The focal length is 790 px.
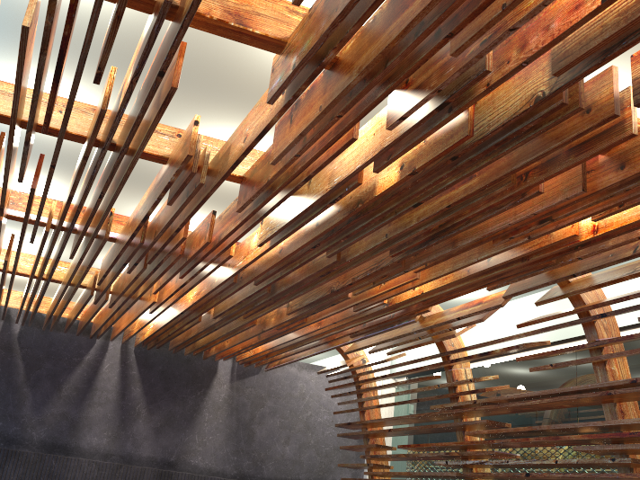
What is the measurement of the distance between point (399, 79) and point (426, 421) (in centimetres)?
444

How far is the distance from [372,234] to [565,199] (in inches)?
51.2

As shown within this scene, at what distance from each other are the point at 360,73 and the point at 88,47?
958mm

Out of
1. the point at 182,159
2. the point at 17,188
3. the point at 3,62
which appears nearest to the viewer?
the point at 182,159

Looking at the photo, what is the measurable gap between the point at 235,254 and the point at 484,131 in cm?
267

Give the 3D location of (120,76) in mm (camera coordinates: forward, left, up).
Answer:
(4239, 1097, 893)

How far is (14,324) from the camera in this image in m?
8.22

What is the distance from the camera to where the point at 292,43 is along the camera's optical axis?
2.80 metres

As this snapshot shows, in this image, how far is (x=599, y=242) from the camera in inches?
158

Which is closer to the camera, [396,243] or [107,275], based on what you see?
[396,243]

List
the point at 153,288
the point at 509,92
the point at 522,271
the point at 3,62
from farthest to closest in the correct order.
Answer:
1. the point at 153,288
2. the point at 522,271
3. the point at 3,62
4. the point at 509,92

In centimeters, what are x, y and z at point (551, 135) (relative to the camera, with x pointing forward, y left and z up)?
(311, -92, 42)

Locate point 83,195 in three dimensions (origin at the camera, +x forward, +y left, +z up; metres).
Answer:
(4.23, 1.28, 0.24)

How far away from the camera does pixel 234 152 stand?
3.60 metres

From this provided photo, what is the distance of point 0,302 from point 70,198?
3.72m

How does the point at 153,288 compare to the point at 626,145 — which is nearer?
the point at 626,145

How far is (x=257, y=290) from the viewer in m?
5.71

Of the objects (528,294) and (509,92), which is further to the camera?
(528,294)

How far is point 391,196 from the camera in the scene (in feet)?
12.3

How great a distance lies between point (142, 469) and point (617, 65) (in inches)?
257

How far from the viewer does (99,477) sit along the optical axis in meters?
8.17

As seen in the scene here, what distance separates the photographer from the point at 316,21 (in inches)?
101

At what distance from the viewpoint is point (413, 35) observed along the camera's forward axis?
97.7 inches
